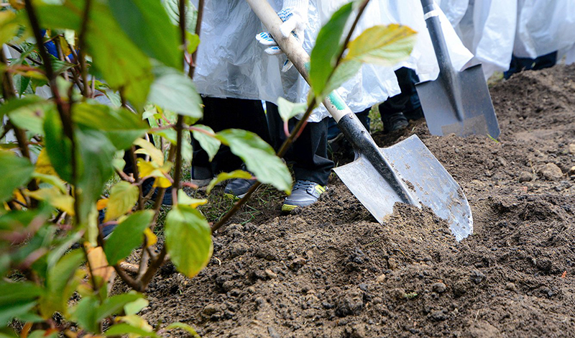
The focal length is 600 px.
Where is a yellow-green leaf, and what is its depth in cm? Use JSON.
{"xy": [188, 239], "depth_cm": 63.4}
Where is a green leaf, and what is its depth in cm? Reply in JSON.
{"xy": [93, 167], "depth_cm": 55.0}
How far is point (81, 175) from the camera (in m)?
0.549
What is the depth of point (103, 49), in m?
0.526
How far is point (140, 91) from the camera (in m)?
0.535
